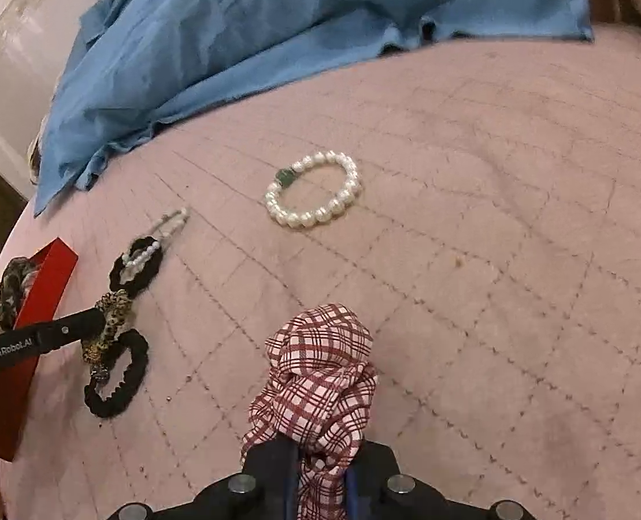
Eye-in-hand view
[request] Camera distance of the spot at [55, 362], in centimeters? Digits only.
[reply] 23.3
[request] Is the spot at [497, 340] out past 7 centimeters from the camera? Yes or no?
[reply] Yes.
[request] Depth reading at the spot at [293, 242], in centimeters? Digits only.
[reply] 20.7
